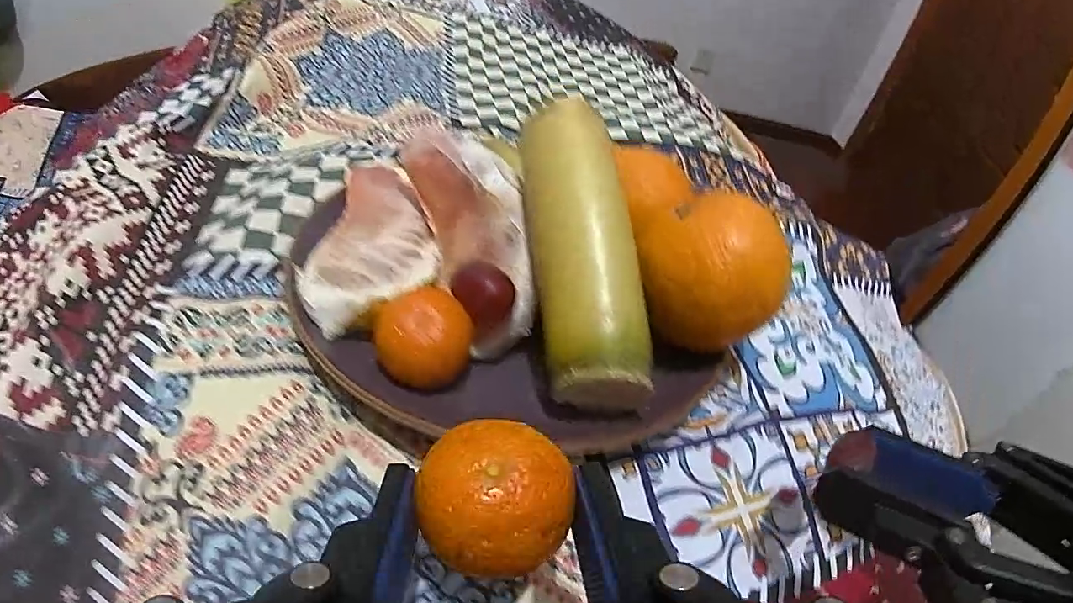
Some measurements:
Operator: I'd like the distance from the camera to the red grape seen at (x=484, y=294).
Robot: About 17.6 centimeters
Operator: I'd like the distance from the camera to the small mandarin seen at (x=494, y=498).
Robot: About 10.3 centimeters
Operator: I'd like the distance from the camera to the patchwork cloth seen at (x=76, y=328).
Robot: About 15.7 centimeters
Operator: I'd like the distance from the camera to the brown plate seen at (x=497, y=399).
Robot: About 18.2 centimeters
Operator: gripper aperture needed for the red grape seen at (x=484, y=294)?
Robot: About 1.9 centimeters
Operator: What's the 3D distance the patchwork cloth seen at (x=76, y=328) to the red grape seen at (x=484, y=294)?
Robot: About 16.6 centimeters
